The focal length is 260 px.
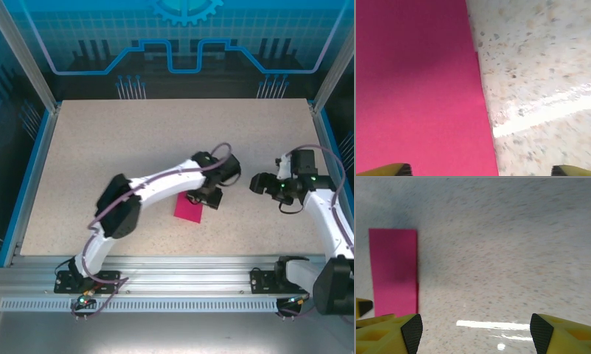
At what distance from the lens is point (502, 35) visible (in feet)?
0.463

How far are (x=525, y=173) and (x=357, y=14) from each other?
0.472 ft

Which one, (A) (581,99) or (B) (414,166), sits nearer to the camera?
(A) (581,99)

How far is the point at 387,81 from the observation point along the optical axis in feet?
0.507

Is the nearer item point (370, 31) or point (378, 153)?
point (370, 31)

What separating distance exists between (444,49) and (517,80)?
0.151 feet

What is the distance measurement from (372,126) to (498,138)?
8.2 centimetres

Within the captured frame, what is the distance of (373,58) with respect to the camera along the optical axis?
0.492 ft

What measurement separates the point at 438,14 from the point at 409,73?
39mm

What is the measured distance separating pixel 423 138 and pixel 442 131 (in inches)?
0.54

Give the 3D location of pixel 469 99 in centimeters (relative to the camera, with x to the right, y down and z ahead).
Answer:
(-0.2, 0.7, 15.3)

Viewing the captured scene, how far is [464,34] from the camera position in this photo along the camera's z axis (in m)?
0.141

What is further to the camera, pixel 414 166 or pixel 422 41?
pixel 414 166

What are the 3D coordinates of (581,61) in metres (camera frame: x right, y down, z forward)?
(0.061, -0.015, 0.143)

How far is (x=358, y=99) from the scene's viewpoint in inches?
6.33

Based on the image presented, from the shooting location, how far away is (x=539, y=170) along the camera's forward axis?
17.0 cm

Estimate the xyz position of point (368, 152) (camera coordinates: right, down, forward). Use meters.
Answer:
(-0.071, 0.043, 0.174)

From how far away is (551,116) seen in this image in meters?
0.156

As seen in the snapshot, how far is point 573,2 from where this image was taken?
0.433 ft

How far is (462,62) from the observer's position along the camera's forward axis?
0.478 feet
